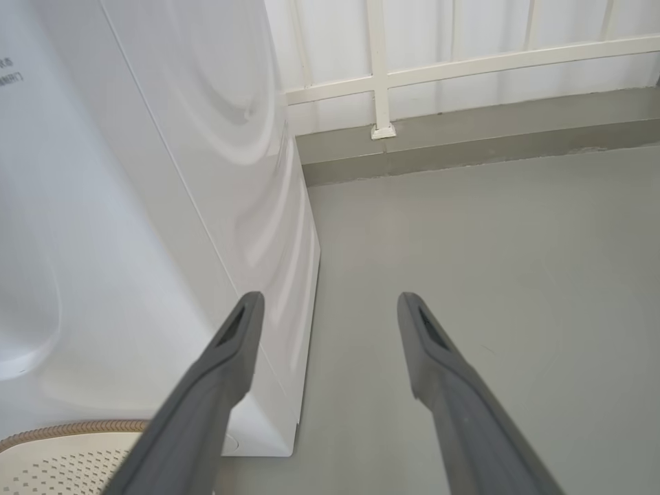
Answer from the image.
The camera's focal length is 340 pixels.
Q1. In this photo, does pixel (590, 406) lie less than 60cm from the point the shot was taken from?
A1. yes

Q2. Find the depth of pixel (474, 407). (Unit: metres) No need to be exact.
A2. 0.07m

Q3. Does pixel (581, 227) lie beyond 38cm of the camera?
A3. yes

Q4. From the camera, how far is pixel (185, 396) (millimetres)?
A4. 68mm

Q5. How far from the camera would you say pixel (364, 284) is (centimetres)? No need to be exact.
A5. 69cm

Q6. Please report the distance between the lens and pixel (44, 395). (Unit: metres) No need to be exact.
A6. 0.34m

